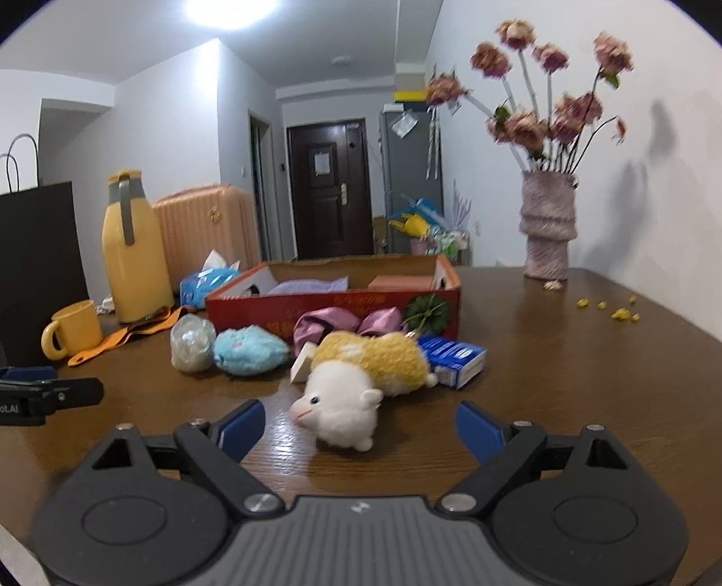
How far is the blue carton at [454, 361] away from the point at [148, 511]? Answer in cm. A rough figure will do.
Around 29 cm.
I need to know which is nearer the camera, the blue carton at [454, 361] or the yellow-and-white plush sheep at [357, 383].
Should be the yellow-and-white plush sheep.
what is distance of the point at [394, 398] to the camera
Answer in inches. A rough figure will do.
The point at [394, 398] sits about 12 in away.
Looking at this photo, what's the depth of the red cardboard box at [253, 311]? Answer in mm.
Somewhere near 413 mm.
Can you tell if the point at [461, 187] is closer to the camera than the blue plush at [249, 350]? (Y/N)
N.
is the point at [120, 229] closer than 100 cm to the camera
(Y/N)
Y.
